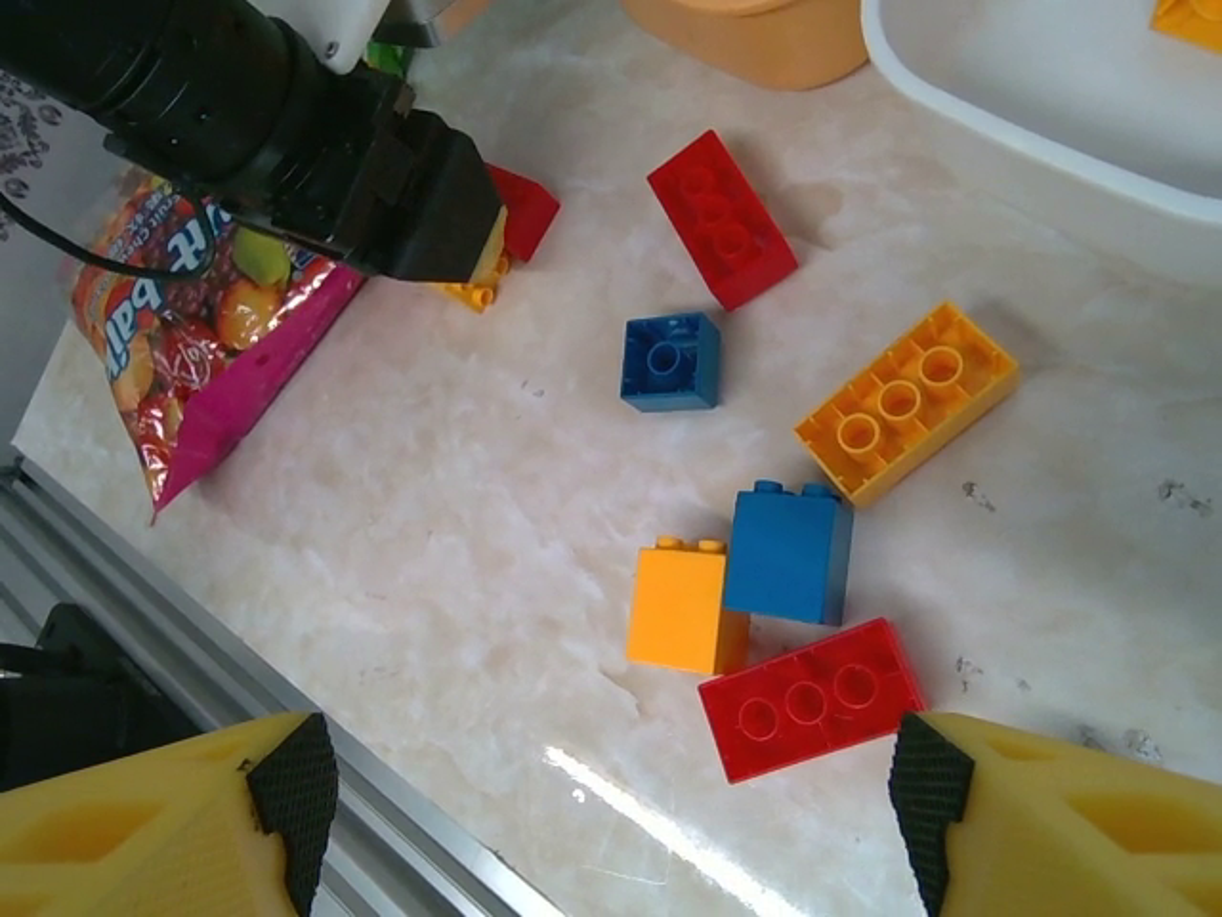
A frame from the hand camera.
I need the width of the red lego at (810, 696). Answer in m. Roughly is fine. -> 0.03 meters.
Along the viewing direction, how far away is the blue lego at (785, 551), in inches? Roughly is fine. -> 9 inches.
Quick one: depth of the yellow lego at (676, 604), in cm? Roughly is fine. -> 25 centimeters.
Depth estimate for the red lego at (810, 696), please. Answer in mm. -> 229 millimeters.
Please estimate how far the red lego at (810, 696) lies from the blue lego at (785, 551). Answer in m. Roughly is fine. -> 0.04 meters.
